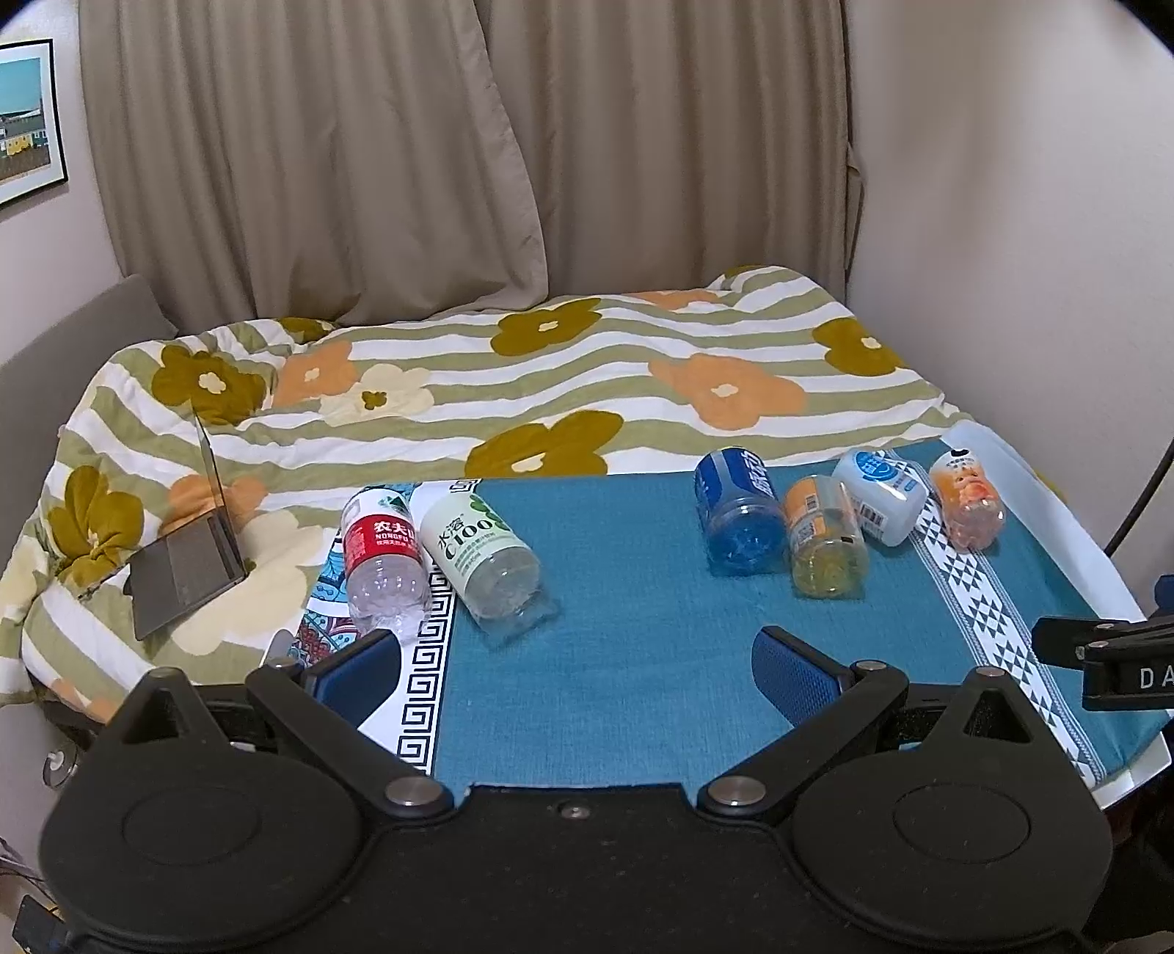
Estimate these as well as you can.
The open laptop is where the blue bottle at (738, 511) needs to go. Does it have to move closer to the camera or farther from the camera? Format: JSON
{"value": "farther"}
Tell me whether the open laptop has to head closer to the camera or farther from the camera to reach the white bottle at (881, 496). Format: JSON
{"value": "closer"}
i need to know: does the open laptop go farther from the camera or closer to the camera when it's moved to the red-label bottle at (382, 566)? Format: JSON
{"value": "closer"}
